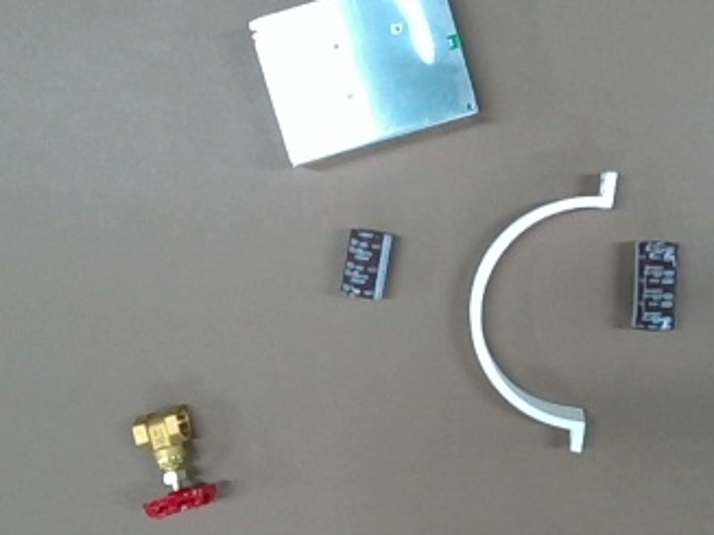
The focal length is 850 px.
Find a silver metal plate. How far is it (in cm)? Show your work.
Location: (363, 66)
Edge pixels: (271, 93), (460, 39)
Apparent span = sqrt((460 - 271)^2 + (93 - 39)^2) = 197 px
Physical span ≈ 13.0 cm
Distance = focal length * physical span / apparent span = 850 * 13.0 / 197 = 56.1 cm
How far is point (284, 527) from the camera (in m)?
0.64
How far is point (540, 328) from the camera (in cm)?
62.0
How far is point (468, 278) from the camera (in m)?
0.61
